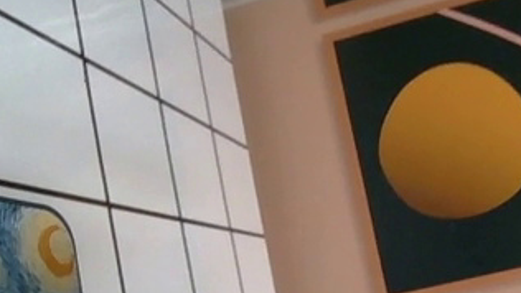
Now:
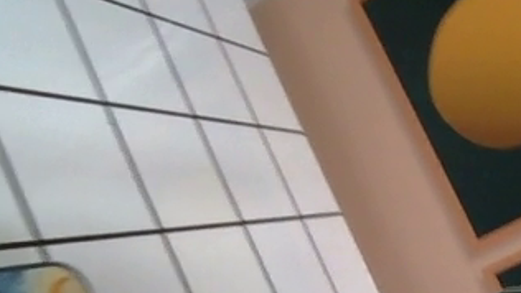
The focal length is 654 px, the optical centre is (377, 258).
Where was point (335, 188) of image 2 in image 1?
[264, 211]
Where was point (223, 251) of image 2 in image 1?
[158, 242]
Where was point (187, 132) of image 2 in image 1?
[149, 113]
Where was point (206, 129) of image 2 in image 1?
[167, 115]
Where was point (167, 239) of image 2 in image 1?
[111, 215]
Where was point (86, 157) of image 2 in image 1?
[54, 106]
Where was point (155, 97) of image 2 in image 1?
[128, 68]
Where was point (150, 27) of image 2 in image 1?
out of view
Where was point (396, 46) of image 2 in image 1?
[356, 94]
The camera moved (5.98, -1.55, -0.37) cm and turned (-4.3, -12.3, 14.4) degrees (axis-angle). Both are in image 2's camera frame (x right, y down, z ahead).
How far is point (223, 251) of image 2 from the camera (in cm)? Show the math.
Same point in image 1: (158, 242)
Lens distortion: small
Without the rotation = (158, 242) rotated by (4.3, 12.3, -14.4) degrees = (301, 230)
Parallax in x = 301 - 223 = 78 px
Pixels from centre = 301 - 377 = -76 px
Depth = (focal length * move right - pixels from centre * move ahead) / parallax = (654 * 5.98 - (-76) * (-0.37)) / 78 = (3910.92 - 28.12) / 78 = 3882.8 / 78 = 49.8 cm
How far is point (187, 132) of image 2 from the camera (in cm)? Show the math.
Same point in image 1: (149, 113)
Lens distortion: small
Without the rotation = (149, 113) rotated by (4.3, 12.3, -14.4) degrees = (261, 113)
Parallax in x = 261 - 187 = 74 px
Pixels from centre = 261 - 377 = -116 px
Depth = (focal length * move right - pixels from centre * move ahead) / parallax = (654 * 5.98 - (-116) * (-0.37)) / 74 = (3910.92 - 42.92) / 74 = 3868 / 74 = 52.3 cm
